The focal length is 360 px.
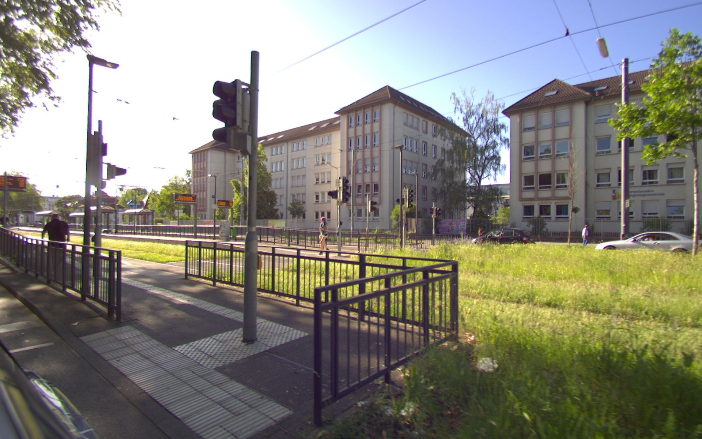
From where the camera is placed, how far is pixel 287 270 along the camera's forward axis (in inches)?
422

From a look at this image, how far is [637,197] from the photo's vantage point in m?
35.1

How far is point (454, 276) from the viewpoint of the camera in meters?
9.33

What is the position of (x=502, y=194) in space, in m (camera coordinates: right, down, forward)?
(18.72, -2.76, 43.55)

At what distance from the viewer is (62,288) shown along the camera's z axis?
764 centimetres

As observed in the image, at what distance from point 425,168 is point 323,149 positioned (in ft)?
60.7

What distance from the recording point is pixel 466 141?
130ft

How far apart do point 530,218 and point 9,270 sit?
47.7 meters

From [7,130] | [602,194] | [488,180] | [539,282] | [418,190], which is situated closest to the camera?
[539,282]

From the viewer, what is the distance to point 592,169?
122ft

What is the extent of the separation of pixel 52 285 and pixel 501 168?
4974 cm

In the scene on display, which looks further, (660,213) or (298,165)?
(298,165)

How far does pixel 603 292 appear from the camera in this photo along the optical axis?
641 cm

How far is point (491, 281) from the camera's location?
8313mm

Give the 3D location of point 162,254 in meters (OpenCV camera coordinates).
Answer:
(-8.41, 1.62, 16.81)

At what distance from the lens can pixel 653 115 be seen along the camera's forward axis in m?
12.5

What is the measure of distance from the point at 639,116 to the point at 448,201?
36.4m

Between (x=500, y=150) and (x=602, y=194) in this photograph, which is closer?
(x=602, y=194)

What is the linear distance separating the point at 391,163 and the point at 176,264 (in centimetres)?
3824

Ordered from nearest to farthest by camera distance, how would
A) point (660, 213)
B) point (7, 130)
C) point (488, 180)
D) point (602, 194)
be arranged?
point (7, 130) < point (660, 213) < point (602, 194) < point (488, 180)

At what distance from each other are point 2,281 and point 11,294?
6.23 ft

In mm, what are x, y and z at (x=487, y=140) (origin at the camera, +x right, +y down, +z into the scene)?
(18340, -9795, 47178)

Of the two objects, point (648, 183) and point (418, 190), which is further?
point (418, 190)
